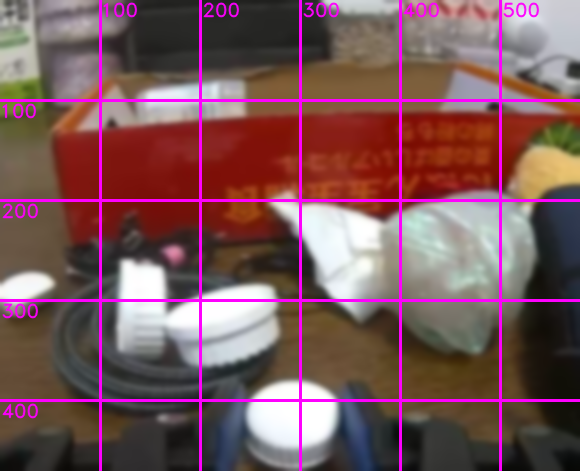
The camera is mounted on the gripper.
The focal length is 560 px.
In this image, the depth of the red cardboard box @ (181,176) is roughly 0.286 meters.
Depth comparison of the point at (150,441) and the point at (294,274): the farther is the point at (294,274).
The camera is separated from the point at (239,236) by 0.308 meters.
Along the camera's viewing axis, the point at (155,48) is 0.722 meters out.
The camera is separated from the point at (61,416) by 0.187 meters.
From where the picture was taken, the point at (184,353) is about 0.190 meters away.
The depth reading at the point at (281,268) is 0.279 meters.
